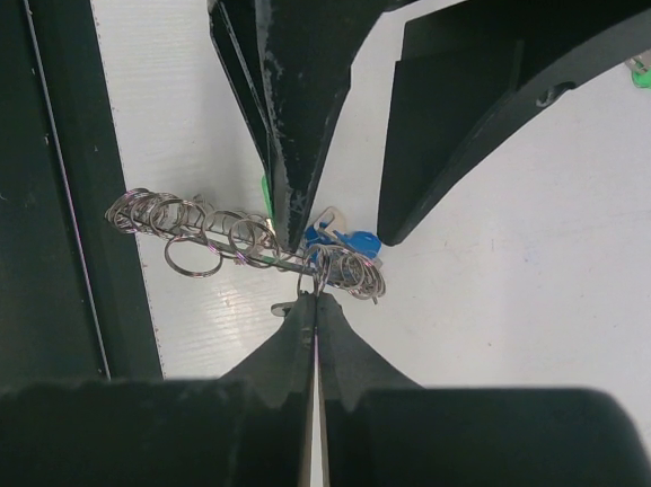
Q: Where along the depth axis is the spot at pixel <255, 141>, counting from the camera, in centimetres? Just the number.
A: 14.7
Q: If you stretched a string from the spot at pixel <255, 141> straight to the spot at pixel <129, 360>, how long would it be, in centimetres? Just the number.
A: 21.5
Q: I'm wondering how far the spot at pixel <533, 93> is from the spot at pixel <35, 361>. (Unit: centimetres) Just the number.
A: 30.9
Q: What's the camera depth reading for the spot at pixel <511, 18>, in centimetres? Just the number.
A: 10.3
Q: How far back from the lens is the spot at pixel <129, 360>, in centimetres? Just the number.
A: 29.3
